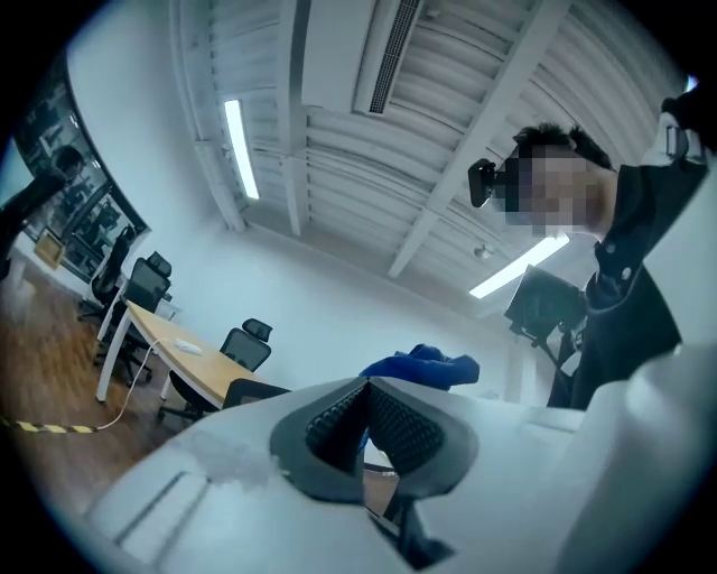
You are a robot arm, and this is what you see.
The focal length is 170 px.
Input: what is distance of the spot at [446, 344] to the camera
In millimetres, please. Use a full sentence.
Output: Relative to the camera, the spot at [446, 344] sits at a depth of 2388 mm.
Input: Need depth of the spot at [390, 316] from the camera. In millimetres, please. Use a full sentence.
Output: In camera coordinates, the spot at [390, 316] has a depth of 2408 mm.
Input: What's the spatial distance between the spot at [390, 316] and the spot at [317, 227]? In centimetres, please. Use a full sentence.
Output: The direct distance between the spot at [390, 316] and the spot at [317, 227] works out to 190.7 cm.
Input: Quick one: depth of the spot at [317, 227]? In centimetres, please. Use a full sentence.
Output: The camera is separated from the spot at [317, 227] by 275.1 cm.
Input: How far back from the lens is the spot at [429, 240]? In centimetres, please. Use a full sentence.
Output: From the lens, the spot at [429, 240] is about 214.9 cm away.
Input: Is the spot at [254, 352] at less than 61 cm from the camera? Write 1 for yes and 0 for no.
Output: 0
